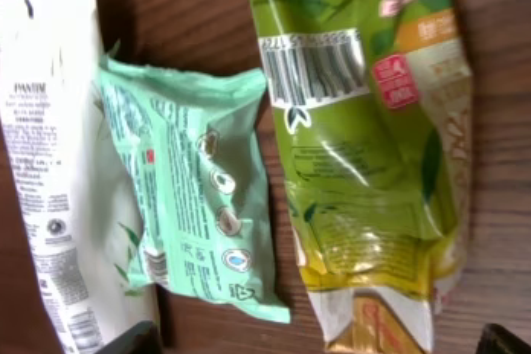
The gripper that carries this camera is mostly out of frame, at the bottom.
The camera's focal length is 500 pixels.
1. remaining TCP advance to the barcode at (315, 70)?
Roughly 5.8cm
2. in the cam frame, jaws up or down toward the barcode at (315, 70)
Up
